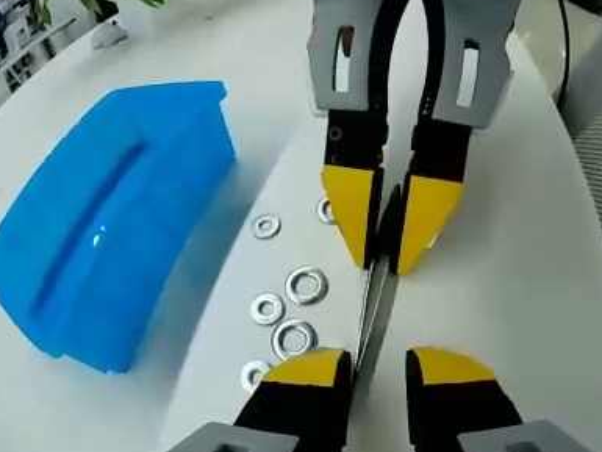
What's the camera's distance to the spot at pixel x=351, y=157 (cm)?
approximately 12.4 centimetres
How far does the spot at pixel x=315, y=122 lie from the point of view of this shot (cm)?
approximately 22.7 centimetres
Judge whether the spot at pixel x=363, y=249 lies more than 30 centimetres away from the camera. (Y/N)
N
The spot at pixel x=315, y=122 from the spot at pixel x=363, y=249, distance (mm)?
approximately 124 millimetres
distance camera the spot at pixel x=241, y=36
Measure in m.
approximately 0.376 metres
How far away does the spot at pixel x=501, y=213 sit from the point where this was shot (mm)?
approximately 153 millimetres
